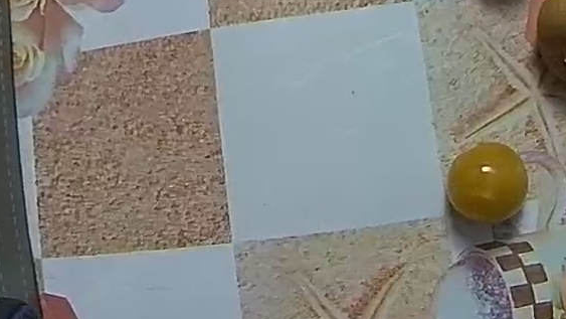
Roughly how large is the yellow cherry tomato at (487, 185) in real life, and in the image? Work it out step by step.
True size ≈ 2.2 cm
Endpoints: (487, 142), (487, 222)
Apparent size = 222 − 142 = 80 px
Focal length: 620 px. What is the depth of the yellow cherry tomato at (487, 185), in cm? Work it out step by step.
Depth = focal length × true size ÷ apparent size = 620 × 2.2 ÷ 80 = 17.1 cm
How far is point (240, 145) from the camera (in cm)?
18.5
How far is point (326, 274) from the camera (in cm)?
17.8
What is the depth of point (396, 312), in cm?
17.4
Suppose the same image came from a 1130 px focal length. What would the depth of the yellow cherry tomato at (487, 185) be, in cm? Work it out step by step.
Depth = focal length × true size ÷ apparent size = 1130 × 2.2 ÷ 80 = 31.1 cm
